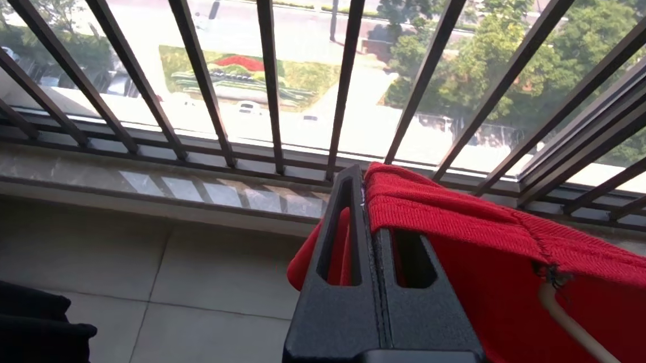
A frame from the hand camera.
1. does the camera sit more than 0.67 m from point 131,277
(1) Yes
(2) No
(1) Yes
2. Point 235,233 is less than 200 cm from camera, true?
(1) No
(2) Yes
(2) Yes
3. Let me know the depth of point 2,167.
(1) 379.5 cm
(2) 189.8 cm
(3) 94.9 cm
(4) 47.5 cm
(3) 94.9 cm
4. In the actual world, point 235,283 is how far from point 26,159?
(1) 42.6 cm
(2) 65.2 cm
(2) 65.2 cm
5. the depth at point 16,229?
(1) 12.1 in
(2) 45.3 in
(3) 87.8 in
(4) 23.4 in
(2) 45.3 in
